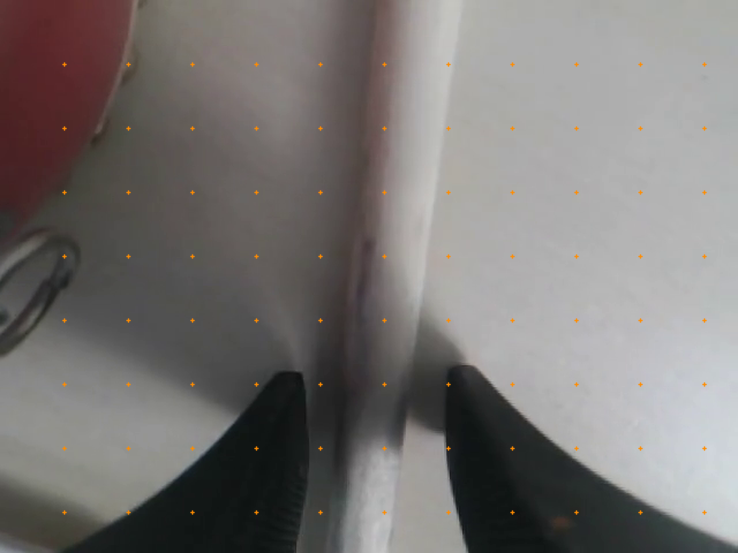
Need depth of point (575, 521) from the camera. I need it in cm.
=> 6.5 cm
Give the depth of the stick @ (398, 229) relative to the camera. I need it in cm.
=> 11.0 cm
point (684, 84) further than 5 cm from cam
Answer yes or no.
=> Yes
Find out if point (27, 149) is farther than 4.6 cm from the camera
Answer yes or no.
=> Yes
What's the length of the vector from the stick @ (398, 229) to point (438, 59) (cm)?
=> 3.2 cm
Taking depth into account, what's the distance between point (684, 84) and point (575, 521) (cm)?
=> 8.0 cm
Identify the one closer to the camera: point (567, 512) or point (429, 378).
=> Point (567, 512)
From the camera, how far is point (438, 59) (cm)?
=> 10.5 cm
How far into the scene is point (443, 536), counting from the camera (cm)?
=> 13.1 cm
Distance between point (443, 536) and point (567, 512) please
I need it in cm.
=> 7.2 cm
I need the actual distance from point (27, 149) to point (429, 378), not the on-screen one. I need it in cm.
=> 8.5 cm
